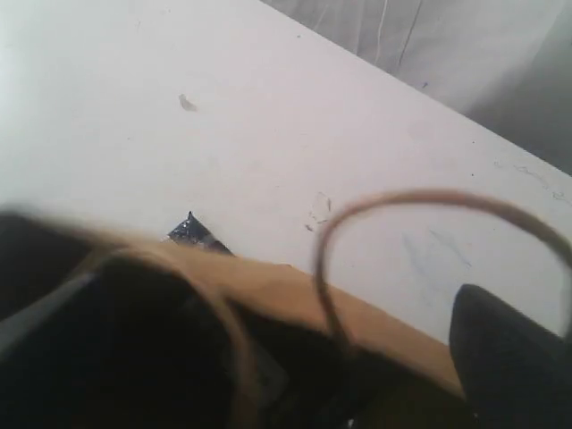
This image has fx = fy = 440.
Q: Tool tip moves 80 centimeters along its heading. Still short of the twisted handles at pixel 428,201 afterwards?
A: No
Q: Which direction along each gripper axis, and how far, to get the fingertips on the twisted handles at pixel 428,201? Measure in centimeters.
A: Right: 15.9 centimeters, down: 10.2 centimeters and forward: 34.1 centimeters
